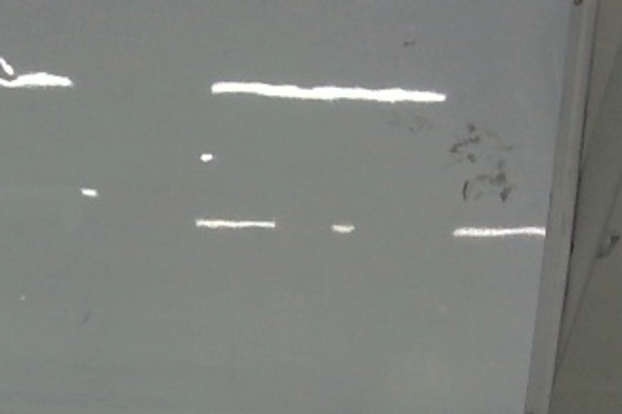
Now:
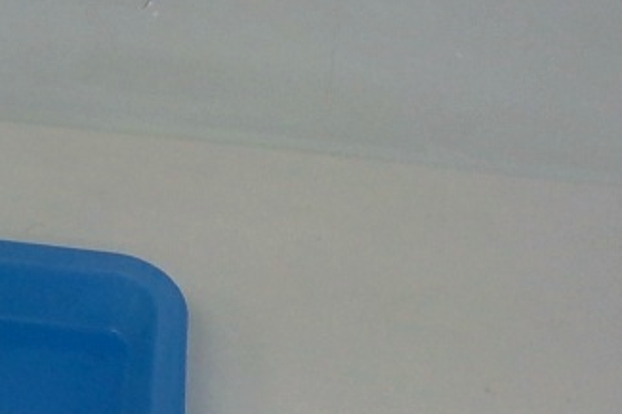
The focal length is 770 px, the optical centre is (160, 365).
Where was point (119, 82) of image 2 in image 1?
[67, 378]
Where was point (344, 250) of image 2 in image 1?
out of view
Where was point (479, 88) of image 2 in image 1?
[355, 365]
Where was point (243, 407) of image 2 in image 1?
out of view
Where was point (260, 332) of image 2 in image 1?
out of view
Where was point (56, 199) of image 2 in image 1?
out of view
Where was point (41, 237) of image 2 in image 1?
out of view
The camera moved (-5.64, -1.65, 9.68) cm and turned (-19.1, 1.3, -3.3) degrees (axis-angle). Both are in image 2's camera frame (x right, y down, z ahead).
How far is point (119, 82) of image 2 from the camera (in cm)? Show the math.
In image 1: (67, 378)
Lens distortion: small
Without the rotation = (67, 378) rotated by (19.1, -1.3, 3.3) degrees = (51, 106)
Parallax in x = 51 - 119 = -68 px
Pixels from centre = 51 - 160 = -109 px
Depth = (focal length × move right - pixels from centre × move ahead) / parallax = (770 × (-5.64) - (-109) × 9.68) / (-68) = (-4342.8 - (-1055.12)) / (-68) = -3287.68 / (-68) = 48.3 cm
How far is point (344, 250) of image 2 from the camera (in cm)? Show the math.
In image 1: out of view, so can't triangulate
Estimated depth ≈ 42.4 cm
